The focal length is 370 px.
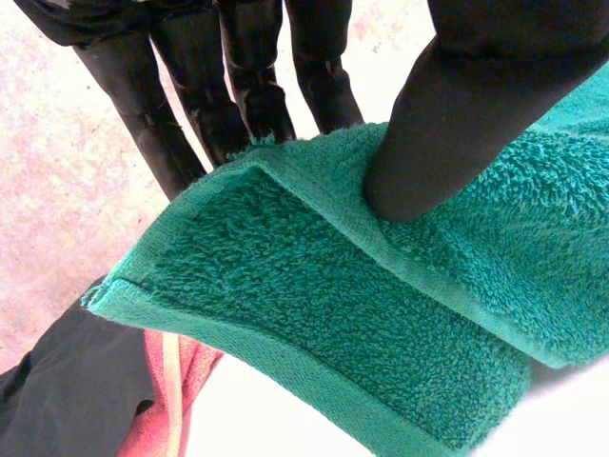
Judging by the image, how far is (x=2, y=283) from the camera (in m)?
0.581

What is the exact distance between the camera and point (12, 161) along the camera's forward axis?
22.19 inches

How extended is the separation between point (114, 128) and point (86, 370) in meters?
0.430

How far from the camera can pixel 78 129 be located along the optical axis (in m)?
0.596

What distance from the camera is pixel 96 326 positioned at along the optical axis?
0.397 metres

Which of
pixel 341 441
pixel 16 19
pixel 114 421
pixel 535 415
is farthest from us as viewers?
pixel 16 19

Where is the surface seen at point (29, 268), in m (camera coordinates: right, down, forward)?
(-0.444, 0.058, 0.595)

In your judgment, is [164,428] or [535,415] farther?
[164,428]

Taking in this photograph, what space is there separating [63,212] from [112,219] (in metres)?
0.073

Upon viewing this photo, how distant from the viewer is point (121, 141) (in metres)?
0.628

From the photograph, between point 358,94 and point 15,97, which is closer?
point 15,97

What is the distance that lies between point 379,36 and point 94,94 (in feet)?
1.974

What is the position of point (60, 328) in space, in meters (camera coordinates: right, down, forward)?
(-0.324, 0.129, 0.489)

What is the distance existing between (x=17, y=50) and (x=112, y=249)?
0.327 m

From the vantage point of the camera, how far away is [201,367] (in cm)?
34.0

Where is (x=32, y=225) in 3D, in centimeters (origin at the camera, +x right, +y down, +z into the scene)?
(-43.3, -1.0, 58.8)

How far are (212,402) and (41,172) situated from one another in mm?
488

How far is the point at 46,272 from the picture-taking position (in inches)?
23.88

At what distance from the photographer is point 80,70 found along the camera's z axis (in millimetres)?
585

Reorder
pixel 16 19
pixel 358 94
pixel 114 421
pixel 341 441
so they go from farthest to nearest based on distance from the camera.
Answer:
1. pixel 358 94
2. pixel 16 19
3. pixel 114 421
4. pixel 341 441

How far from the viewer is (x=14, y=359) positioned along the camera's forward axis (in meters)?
0.606

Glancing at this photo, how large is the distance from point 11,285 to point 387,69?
33.45 inches

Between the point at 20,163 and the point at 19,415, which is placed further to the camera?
the point at 20,163
